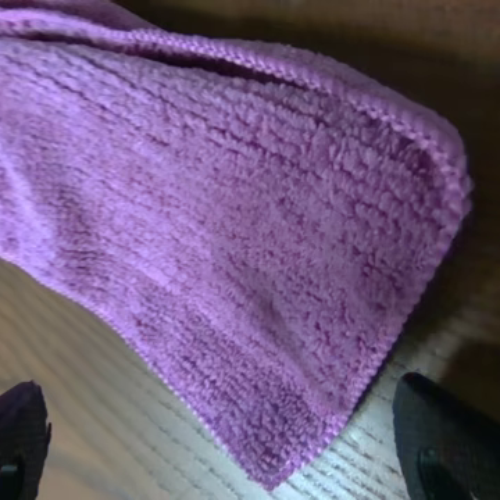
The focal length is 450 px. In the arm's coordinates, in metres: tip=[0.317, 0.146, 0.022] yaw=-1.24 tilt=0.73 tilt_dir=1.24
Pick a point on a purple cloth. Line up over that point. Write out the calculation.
Purple cloth: at (209, 182)
Where the gripper would land: (273, 380)
Offset right in the image ≈ -0.006 m
Offset up in the image ≈ 0.050 m
Image right, in the arm's axes = (cos(yaw), sin(yaw)) = (cos(-1.24), sin(-1.24)) = (0.325, -0.946)
Image up, in the arm's axes = (-sin(yaw), cos(yaw)) = (0.946, 0.325)
Move = offset right * image right + offset up * image up = -0.006 * (0.325, -0.946) + 0.050 * (0.946, 0.325) = (0.045, 0.022) m
New position = tip + move = (0.317, 0.146) + (0.045, 0.022) = (0.362, 0.168) m
Length of the move = sqrt(0.045^2 + 0.022^2) = 0.050 m
Lined up to begin with (within 0.02 m)? 0.050 >= 0.02, so no
